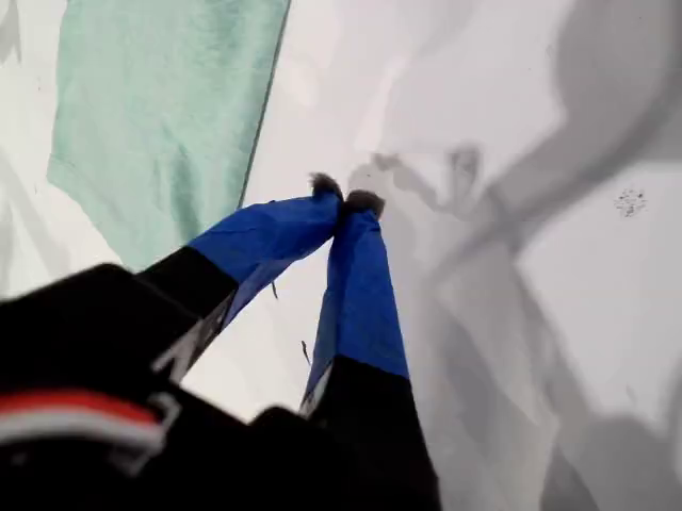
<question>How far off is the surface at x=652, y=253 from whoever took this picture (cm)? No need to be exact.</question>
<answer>13</answer>
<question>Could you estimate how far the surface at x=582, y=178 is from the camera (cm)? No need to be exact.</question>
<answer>14</answer>
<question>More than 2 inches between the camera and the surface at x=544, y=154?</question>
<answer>Yep.</answer>
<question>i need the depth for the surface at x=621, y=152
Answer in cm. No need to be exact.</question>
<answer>13</answer>
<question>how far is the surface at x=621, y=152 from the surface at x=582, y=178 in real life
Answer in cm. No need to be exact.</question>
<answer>1</answer>
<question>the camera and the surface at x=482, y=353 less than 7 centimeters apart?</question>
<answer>Nope.</answer>
